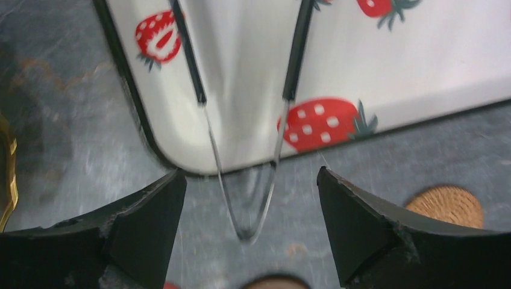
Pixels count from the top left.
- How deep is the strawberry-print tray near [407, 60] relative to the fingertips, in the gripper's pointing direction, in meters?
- Still 0.101 meters.
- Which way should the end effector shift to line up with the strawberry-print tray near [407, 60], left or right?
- For the strawberry-print tray near [407, 60], it's right.
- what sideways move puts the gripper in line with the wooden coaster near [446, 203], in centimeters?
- Should be 18.6 centimeters to the right.
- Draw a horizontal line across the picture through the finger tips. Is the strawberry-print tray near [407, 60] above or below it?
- In the picture, the strawberry-print tray near [407, 60] is above the finger tips.
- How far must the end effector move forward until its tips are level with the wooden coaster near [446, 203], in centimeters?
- 3.2 centimeters forward.
